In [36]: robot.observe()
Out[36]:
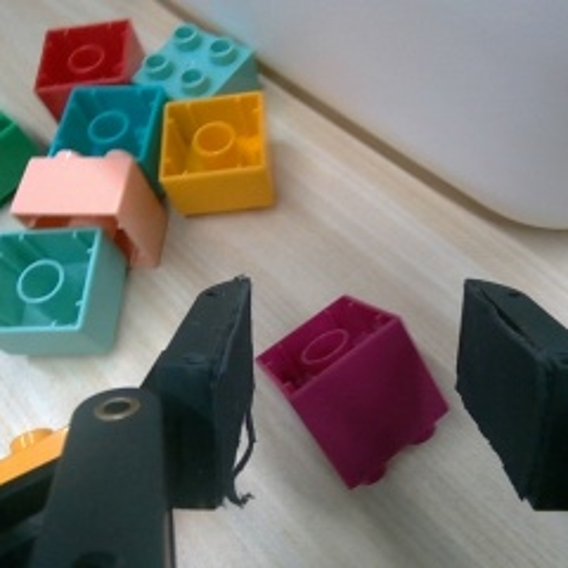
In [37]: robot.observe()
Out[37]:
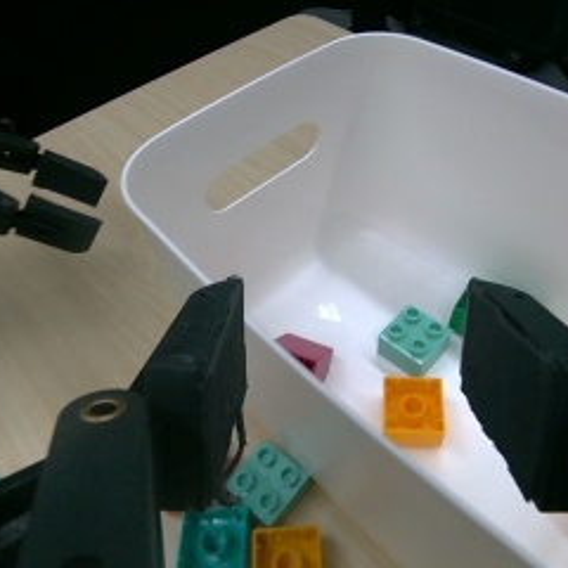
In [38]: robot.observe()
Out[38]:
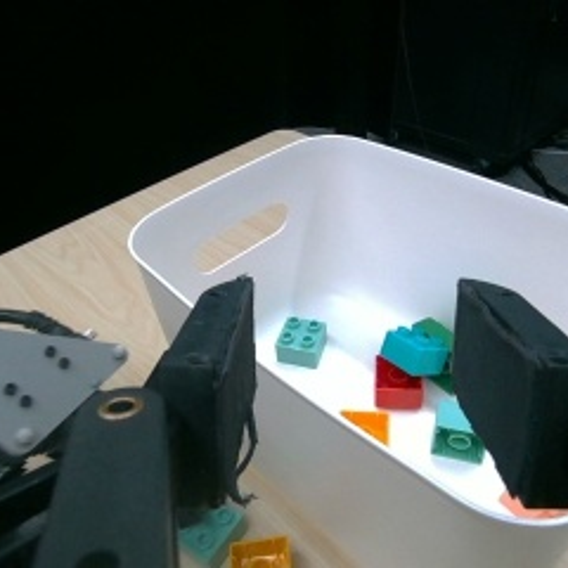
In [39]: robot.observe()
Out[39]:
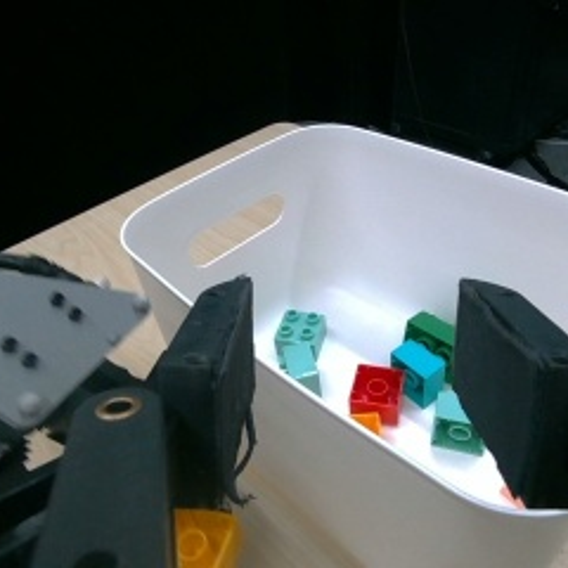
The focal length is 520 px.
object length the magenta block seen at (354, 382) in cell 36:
3.7 cm
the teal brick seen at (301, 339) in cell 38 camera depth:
38.0 cm
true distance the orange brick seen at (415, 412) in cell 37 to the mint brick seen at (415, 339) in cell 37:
4.3 cm
